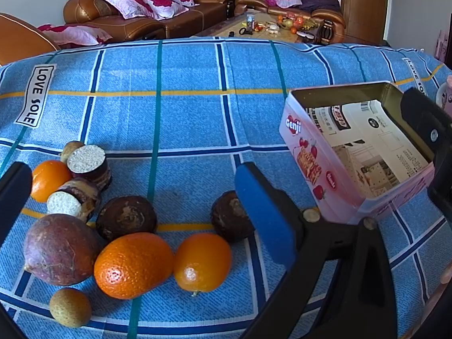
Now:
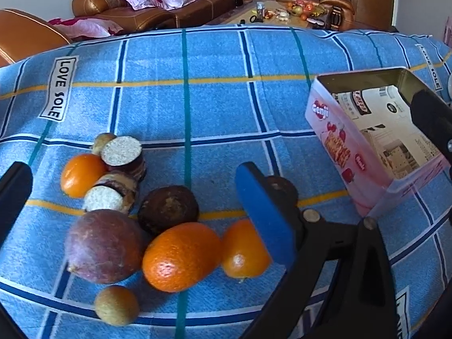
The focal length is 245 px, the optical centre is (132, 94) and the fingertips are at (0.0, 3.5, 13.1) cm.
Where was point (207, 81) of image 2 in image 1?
[180, 93]
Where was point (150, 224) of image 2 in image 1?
[107, 231]
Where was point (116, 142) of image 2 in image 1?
[82, 150]
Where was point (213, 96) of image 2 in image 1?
[184, 108]
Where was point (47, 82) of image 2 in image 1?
[25, 89]
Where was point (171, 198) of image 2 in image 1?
[128, 208]
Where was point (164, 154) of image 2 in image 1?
[130, 164]
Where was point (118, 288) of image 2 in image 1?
[72, 291]
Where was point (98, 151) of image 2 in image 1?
[65, 158]
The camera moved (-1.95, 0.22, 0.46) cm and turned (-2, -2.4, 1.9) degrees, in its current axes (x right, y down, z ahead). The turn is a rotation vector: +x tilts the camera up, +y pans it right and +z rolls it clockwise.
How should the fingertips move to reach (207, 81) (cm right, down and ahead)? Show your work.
Same point in image 1: (180, 93)
Lens distortion: too large to triangulate
Depth ≈ 26.9 cm
Right of the camera ≈ 8.6 cm
Down from the camera ≈ -1.4 cm
From the fingertips = (right, down, depth) - fingertips = (8.6, -1.4, 26.9) - (0.0, 3.5, 13.1) = (8.6, -4.9, 13.8) cm
Between the fingers? no
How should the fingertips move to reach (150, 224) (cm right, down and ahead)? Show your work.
Same point in image 1: (107, 231)
Lens distortion: too large to triangulate
Depth ≈ 14.2 cm
Right of the camera ≈ 1.1 cm
Down from the camera ≈ 8.4 cm
From the fingertips = (right, down, depth) - fingertips = (1.1, 8.4, 14.2) - (0.0, 3.5, 13.1) = (1.1, 4.9, 1.1) cm
Between the fingers? no
